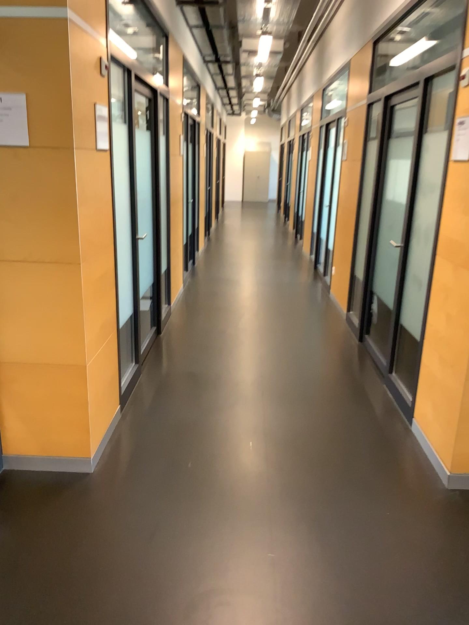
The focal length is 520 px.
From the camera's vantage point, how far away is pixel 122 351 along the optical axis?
3.53m

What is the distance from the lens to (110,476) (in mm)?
2615

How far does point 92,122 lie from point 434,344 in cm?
209

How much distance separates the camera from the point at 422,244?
3.00 meters

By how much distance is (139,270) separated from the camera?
12.2ft

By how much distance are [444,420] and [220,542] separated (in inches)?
52.3

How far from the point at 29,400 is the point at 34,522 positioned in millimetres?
581

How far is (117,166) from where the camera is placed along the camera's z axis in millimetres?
3270

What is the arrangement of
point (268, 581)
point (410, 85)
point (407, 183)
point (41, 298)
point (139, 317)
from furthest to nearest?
point (139, 317) > point (410, 85) > point (407, 183) > point (41, 298) > point (268, 581)

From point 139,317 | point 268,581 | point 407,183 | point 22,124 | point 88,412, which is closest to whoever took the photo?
point 268,581

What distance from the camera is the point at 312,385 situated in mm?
3734

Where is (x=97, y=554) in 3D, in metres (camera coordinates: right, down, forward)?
(-0.55, 1.00, 2.10)

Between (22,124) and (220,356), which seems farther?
(220,356)

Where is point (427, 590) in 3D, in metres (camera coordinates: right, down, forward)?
(0.74, 1.09, 1.98)

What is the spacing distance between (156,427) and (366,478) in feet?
4.06

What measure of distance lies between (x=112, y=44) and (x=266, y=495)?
2560mm

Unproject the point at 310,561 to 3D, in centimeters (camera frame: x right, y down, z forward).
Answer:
(31, 103, 210)

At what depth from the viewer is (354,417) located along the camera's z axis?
10.8 ft

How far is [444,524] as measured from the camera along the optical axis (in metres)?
2.35

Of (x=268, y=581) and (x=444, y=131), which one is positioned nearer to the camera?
(x=268, y=581)

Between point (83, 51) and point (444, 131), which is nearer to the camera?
point (83, 51)

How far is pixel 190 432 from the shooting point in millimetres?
3068

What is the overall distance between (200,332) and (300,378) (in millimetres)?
1176
